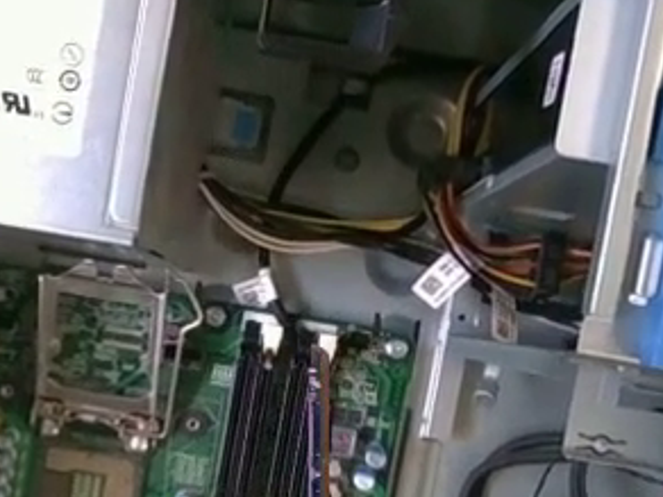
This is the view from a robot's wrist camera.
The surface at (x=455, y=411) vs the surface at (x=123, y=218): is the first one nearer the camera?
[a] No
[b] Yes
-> a
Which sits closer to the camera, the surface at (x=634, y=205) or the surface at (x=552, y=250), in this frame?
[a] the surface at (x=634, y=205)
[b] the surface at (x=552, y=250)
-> a
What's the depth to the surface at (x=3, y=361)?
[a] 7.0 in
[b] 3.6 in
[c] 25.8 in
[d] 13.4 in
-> d
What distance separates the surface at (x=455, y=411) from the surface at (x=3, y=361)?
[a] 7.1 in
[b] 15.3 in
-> a
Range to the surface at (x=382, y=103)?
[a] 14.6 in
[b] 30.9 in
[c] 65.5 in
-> a
